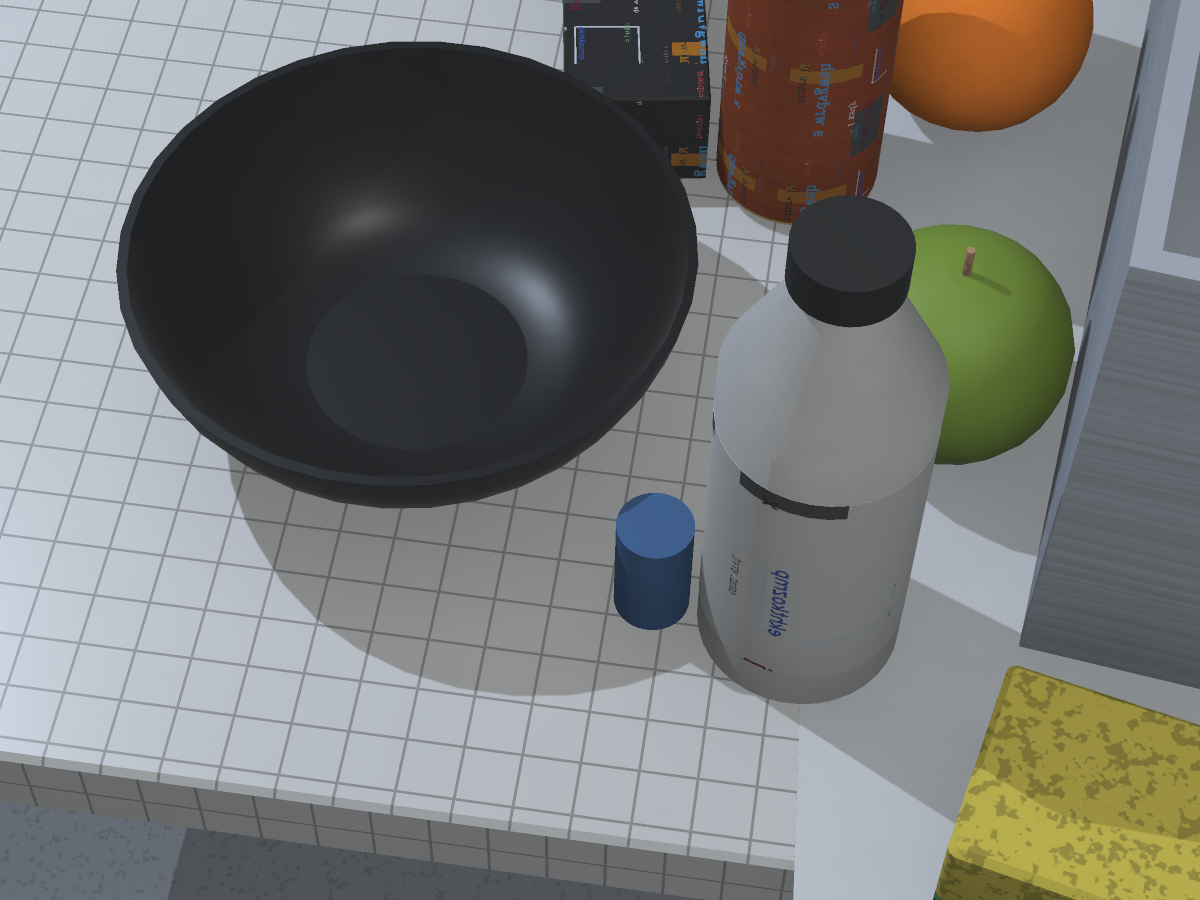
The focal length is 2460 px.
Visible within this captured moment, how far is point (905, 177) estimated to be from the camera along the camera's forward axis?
81.3 centimetres

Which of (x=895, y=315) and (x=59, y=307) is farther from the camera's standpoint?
(x=59, y=307)

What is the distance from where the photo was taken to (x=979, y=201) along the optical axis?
31.77 inches

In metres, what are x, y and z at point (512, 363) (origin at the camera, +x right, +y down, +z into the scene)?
(-0.027, -0.027, 0.761)

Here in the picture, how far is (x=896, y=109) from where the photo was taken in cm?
83.1

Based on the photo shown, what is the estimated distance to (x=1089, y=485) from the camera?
0.639 metres

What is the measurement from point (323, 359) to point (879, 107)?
0.624 ft

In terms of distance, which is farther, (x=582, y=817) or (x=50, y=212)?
(x=50, y=212)

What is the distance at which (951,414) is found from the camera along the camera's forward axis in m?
0.701

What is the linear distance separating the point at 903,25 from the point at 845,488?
22.9 cm

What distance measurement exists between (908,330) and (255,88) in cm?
25.5

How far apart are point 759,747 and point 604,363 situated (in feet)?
0.431

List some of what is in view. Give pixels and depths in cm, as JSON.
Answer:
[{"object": "bottle", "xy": [820, 460], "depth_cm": 60.1}, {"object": "bowl", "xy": [408, 271], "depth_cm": 78.1}]

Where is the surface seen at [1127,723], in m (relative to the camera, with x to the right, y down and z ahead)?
(0.140, 0.073, 0.653)

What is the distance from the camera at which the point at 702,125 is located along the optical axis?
790mm

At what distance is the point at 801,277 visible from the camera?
1.885ft

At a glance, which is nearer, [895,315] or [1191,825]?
[895,315]

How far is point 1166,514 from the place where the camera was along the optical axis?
640 mm
